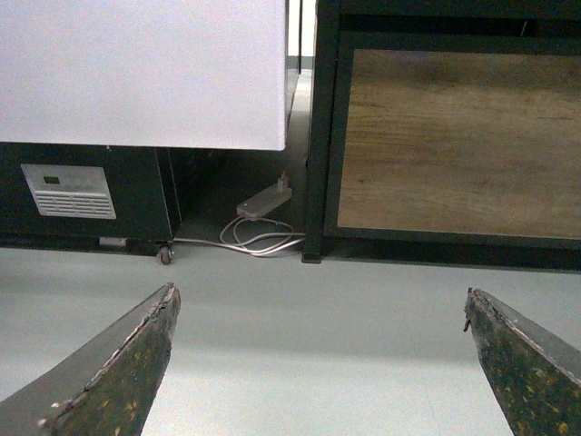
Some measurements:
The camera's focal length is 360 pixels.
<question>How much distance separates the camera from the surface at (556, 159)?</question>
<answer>approx. 826 mm</answer>
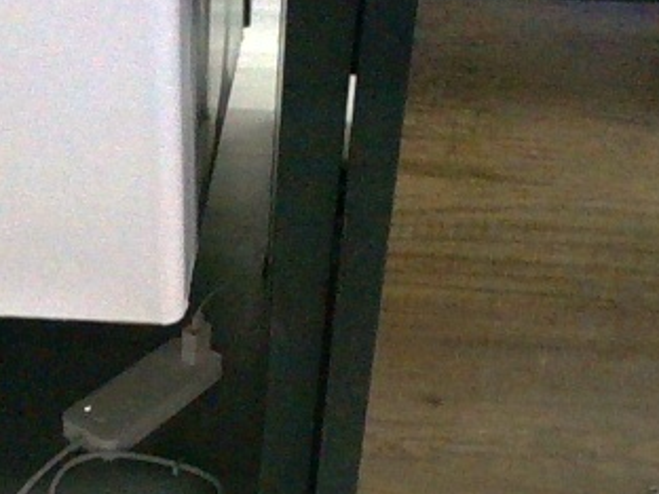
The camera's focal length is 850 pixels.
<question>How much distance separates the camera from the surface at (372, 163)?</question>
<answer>approx. 540 mm</answer>
